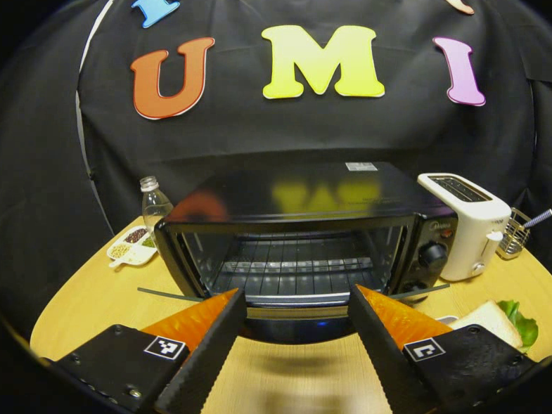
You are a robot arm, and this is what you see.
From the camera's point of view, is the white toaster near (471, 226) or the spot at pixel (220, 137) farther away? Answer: spot at pixel (220, 137)
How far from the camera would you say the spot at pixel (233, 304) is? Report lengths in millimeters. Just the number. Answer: 132
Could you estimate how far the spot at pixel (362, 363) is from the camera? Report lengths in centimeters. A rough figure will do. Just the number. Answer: 20
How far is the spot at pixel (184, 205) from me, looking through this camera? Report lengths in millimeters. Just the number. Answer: 255
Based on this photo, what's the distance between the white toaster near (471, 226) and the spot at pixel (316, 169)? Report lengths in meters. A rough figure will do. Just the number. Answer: 0.26
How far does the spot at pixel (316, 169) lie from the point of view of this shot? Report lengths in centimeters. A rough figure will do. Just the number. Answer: 34
